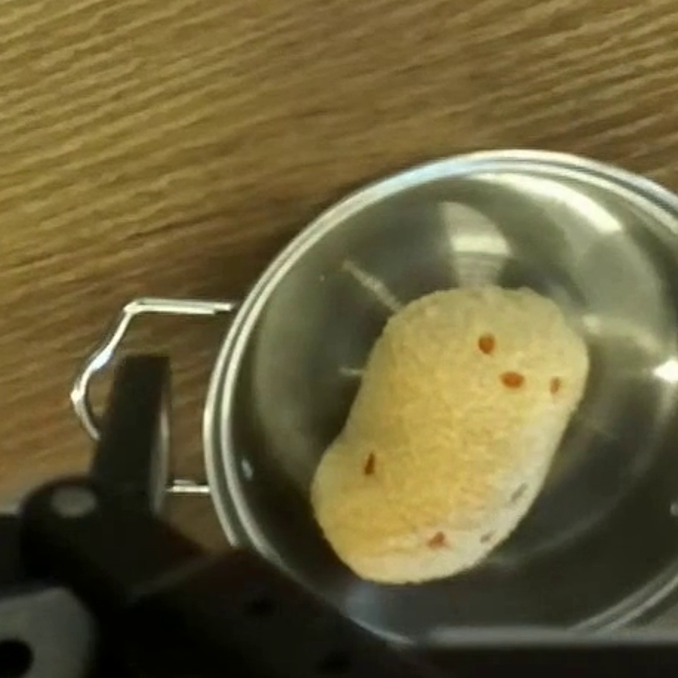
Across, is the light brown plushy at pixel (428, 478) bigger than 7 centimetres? No
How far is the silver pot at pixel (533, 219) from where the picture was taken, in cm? 19.9 centimetres
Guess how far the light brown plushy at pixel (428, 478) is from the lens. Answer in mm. 192 millimetres
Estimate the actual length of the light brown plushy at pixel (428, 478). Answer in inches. 2.3 inches
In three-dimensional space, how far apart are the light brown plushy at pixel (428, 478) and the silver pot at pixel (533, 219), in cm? 5.1 centimetres
